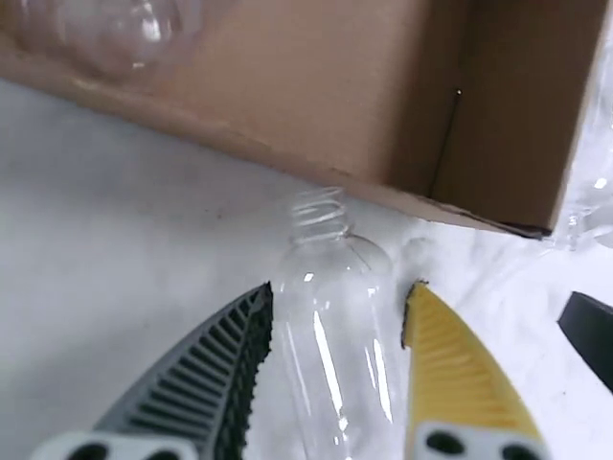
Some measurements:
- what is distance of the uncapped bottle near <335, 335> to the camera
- 6.5 inches.
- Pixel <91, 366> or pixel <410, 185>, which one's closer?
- Pixel <91, 366> is closer to the camera.
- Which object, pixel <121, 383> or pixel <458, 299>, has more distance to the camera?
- Pixel <458, 299>, I'd say.
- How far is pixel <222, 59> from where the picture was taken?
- Maybe 5.6 inches.
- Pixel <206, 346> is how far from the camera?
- About 4.0 inches.
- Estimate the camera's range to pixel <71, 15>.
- It's about 4.8 inches away.
